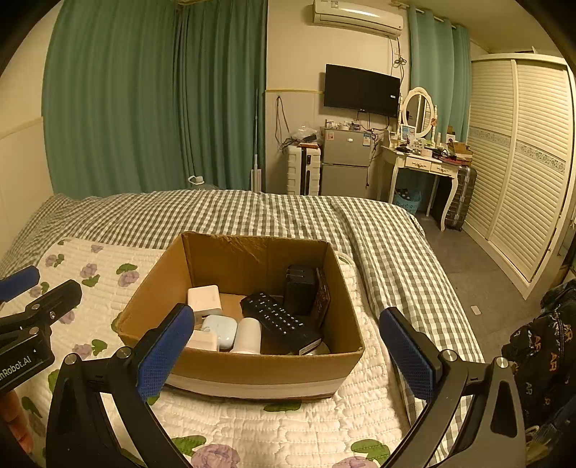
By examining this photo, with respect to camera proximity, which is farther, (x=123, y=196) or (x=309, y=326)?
(x=123, y=196)

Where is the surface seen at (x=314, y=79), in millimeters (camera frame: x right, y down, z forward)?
(253, -1536, 1687)

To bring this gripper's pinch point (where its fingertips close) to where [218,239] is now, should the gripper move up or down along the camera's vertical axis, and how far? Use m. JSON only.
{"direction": "up", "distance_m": 0.040}

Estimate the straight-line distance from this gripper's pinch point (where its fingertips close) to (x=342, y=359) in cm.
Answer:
8.0

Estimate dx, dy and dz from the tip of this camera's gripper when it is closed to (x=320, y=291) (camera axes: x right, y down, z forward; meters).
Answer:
(0.043, 0.030, 0.165)

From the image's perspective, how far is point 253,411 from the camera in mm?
191

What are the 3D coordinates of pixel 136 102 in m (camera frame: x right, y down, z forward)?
(-1.179, -1.089, 1.173)

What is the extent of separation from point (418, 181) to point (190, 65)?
270.9 cm

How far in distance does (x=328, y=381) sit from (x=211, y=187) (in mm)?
1737

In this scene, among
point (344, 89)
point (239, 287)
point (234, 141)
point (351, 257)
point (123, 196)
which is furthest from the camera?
point (234, 141)

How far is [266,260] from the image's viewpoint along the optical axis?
0.33 meters

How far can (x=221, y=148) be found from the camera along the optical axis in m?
2.11

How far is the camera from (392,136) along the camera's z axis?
1730mm

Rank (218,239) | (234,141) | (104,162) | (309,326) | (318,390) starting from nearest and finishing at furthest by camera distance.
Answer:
(318,390) → (309,326) → (218,239) → (104,162) → (234,141)

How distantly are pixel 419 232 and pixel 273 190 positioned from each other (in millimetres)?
1939

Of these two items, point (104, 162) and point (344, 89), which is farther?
point (344, 89)

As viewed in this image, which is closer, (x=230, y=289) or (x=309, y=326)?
(x=309, y=326)

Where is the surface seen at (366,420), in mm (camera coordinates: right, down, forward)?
(86, 195, 173)

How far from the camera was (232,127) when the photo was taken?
2.00m

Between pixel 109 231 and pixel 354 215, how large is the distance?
633mm

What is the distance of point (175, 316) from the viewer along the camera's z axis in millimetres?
86

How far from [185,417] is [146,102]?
2.06 m

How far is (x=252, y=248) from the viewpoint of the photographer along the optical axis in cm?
31.8

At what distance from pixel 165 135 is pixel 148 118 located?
327 millimetres

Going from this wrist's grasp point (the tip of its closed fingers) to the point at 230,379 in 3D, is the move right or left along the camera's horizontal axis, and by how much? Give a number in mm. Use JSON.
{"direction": "left", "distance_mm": 52}

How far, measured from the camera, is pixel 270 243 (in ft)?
1.04

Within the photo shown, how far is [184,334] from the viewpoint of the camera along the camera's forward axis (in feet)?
0.29
